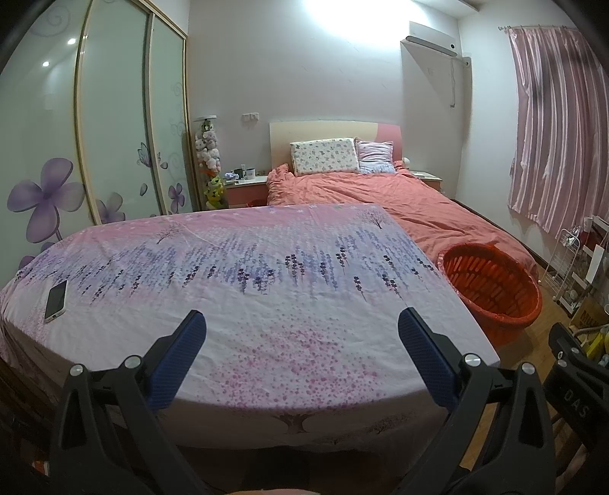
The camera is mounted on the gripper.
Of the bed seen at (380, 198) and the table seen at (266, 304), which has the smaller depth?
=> I'd say the table.
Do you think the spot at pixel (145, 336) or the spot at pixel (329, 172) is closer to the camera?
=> The spot at pixel (145, 336) is closest.
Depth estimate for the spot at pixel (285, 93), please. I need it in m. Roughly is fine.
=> Roughly 2.1 m.
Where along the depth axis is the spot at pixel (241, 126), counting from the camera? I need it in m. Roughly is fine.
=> 2.2 m from the camera.
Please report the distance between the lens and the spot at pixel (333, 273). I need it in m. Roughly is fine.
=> Around 0.4 m.
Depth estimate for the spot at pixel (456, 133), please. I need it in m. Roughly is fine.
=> Estimated at 2.4 m.
